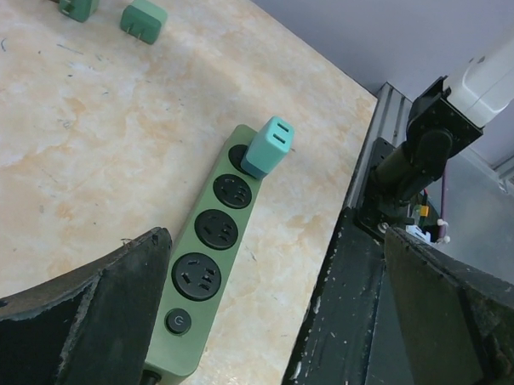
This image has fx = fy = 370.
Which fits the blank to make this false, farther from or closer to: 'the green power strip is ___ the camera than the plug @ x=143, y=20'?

farther from

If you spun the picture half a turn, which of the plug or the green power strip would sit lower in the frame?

the plug

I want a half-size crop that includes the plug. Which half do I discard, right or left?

right

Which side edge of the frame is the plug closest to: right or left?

left

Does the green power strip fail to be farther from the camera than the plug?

yes

